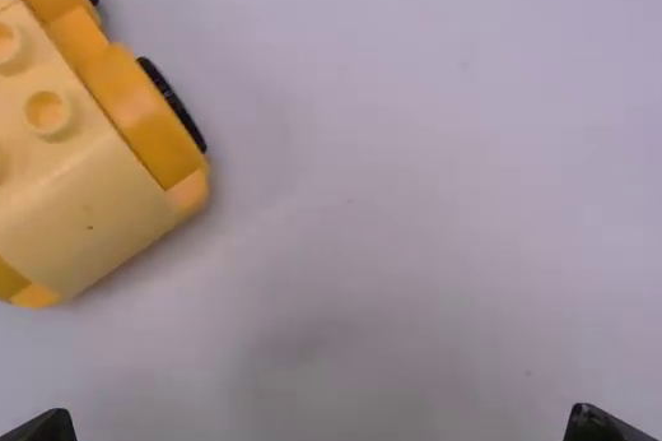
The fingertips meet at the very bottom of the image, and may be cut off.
- Up or down from the gripper's aim in the wrist cam: how far to the taxi @ column 64, row 195? Round it.
- up 0.04 m
- How far sideways must you move the gripper to be aligned with the taxi @ column 64, row 195? Round it.
- left 0.05 m
- Give me the range from the camera to the taxi @ column 64, row 195. Round it.
- about 0.10 m
